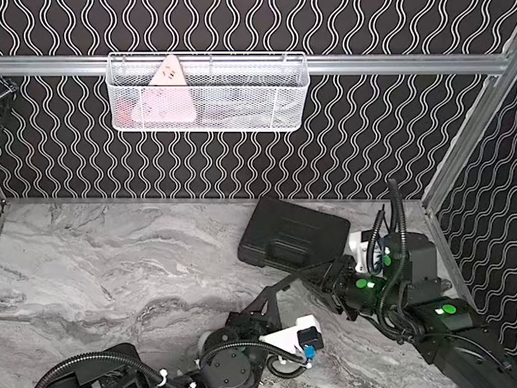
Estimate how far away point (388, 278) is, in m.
0.635
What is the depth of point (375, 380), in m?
0.922
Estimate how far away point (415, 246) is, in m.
0.595
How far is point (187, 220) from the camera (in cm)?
119.0
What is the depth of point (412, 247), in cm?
59.4
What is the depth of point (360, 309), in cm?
69.2
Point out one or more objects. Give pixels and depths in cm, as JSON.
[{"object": "black plastic tool case", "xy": [279, 234], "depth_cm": 109.0}]
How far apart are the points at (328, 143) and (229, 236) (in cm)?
33.9
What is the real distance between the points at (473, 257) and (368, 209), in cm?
27.2
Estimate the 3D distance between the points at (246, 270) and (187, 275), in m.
0.143
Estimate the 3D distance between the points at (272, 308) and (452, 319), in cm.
26.8
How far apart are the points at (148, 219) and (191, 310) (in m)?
0.297
